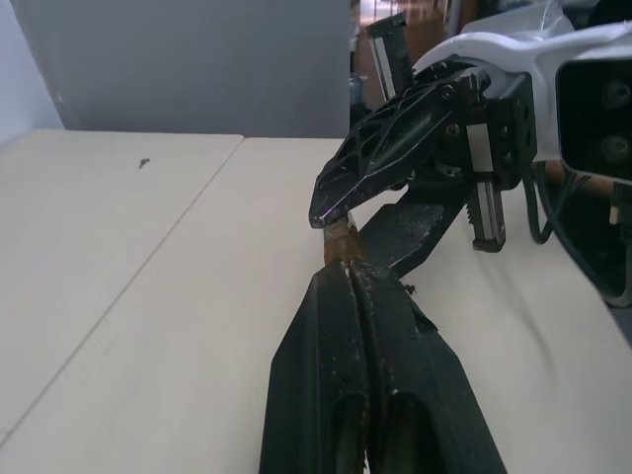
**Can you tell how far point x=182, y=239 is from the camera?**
About 37.6 cm.

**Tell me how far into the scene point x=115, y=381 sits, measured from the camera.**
About 24.9 cm.

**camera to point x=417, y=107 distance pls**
About 12.8 cm.

